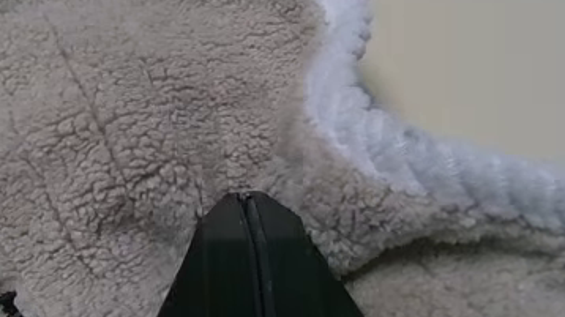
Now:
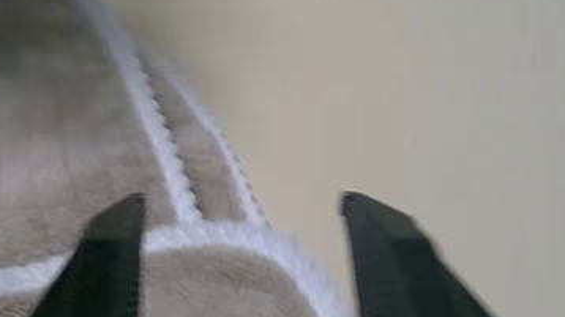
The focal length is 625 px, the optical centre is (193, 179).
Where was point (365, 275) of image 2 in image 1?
on the gripper
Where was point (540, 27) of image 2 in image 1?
out of view
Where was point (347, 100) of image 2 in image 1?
out of view
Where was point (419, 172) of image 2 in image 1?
out of view
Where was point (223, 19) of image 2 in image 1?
out of view
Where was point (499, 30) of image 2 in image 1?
out of view
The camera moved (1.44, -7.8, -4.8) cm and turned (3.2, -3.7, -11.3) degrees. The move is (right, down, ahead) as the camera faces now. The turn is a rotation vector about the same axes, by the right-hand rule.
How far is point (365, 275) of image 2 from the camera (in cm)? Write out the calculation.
Match in image 1: it moves with the camera, so can't triangulate
Depth ≈ 11.6 cm
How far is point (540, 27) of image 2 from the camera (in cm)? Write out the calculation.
Match in image 1: out of view, so can't triangulate
Depth ≈ 27.9 cm
